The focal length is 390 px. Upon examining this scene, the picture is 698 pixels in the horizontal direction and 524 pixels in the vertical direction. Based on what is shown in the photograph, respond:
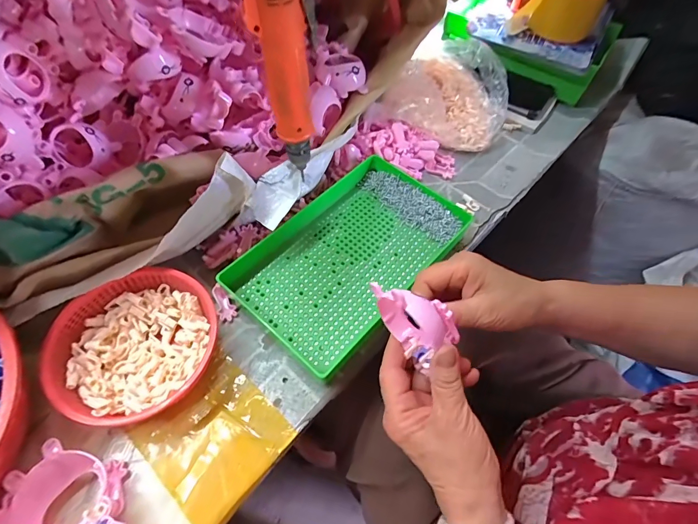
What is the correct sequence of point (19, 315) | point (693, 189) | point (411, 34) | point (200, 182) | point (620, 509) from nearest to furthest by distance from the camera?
point (620, 509), point (19, 315), point (200, 182), point (411, 34), point (693, 189)

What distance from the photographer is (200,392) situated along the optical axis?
353 mm

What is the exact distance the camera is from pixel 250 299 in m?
0.397

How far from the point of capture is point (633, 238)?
2.338 ft

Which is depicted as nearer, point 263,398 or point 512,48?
point 263,398

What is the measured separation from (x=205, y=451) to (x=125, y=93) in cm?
41.8

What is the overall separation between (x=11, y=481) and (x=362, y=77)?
49.7 centimetres

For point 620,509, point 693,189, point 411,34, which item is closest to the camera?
point 620,509

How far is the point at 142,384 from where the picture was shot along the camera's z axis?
1.103ft

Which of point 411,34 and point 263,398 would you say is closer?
point 263,398

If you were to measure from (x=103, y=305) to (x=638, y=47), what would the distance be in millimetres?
828

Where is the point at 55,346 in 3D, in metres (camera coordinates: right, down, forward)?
(-0.247, 0.072, 0.327)

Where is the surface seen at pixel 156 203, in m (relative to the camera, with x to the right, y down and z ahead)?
(-0.214, -0.065, 0.431)

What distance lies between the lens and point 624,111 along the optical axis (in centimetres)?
64.4

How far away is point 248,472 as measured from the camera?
0.322 meters

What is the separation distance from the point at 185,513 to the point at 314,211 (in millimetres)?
307

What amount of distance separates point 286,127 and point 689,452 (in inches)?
14.84

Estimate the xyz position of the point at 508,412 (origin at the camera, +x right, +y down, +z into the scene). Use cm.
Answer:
(18.1, 17.1, 44.0)

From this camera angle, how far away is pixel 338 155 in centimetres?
47.7

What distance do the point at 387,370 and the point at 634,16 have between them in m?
0.642

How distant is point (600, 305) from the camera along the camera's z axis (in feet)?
1.143

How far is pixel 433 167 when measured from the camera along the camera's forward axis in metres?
0.511
